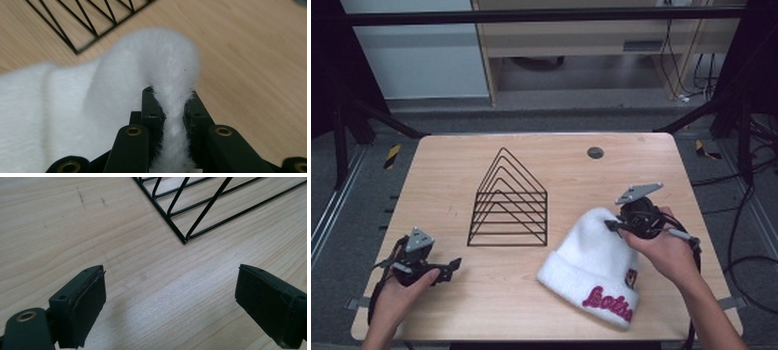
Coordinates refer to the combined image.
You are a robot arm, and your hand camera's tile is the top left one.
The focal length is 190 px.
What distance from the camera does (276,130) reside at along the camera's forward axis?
201 mm

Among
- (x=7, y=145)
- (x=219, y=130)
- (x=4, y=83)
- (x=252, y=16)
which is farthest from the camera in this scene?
(x=252, y=16)

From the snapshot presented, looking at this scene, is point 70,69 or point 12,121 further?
point 70,69

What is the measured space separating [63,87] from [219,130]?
0.603 ft

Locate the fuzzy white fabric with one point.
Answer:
(171, 71)

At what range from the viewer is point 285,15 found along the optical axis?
0.881 feet

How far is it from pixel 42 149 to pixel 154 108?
147 millimetres

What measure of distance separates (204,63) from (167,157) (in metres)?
0.169

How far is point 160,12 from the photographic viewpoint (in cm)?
26.3

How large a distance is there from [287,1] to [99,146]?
12.70 inches

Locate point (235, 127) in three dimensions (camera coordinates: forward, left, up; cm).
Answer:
(20.1, -8.7, -4.3)

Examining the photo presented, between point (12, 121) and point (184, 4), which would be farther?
point (184, 4)

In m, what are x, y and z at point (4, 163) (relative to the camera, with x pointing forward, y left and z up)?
(0.170, 0.135, -0.071)

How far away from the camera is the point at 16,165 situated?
17.0 cm

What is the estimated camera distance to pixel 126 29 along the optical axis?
25.0 centimetres

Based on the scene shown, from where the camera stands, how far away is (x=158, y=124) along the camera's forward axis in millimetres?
82

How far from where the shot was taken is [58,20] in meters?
0.252

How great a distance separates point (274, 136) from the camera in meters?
0.198
